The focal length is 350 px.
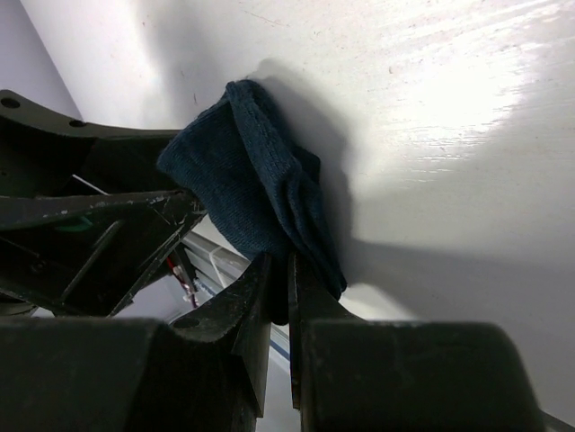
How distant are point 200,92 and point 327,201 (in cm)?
9.5

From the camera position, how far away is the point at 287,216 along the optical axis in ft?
0.415

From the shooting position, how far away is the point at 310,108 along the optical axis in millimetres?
117

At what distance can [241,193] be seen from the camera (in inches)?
5.30

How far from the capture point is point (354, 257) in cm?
13.9

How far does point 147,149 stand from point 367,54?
0.430 ft

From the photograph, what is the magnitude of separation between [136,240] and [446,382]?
0.483 feet

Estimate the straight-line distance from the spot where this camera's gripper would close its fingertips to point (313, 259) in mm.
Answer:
20

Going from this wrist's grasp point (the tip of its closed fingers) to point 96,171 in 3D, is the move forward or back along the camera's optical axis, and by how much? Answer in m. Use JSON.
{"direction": "forward", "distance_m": 0.040}

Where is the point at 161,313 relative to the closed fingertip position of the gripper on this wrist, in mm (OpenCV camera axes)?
(-293, 204, 636)

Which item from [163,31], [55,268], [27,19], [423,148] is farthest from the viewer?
[27,19]

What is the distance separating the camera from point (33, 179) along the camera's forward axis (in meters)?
0.182

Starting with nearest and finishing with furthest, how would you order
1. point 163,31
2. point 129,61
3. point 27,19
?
point 163,31 < point 129,61 < point 27,19

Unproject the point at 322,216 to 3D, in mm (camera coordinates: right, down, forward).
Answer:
(10, 1, 128)

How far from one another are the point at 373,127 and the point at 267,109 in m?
0.045

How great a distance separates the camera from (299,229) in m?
0.126

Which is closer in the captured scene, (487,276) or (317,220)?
(487,276)

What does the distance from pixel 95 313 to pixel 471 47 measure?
0.582 feet

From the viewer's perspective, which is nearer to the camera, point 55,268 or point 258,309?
point 258,309

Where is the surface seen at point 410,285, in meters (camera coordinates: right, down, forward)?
(0.039, 0.024, 0.119)

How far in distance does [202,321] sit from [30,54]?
749mm

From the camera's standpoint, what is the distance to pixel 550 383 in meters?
0.092

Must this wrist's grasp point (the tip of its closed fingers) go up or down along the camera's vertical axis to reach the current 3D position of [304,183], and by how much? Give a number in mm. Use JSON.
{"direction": "up", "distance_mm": 29}

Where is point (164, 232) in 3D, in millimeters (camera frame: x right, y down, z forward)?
(-55, 8, 150)

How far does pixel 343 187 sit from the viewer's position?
0.123 m

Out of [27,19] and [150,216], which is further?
[27,19]

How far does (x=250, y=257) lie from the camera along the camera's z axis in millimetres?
148
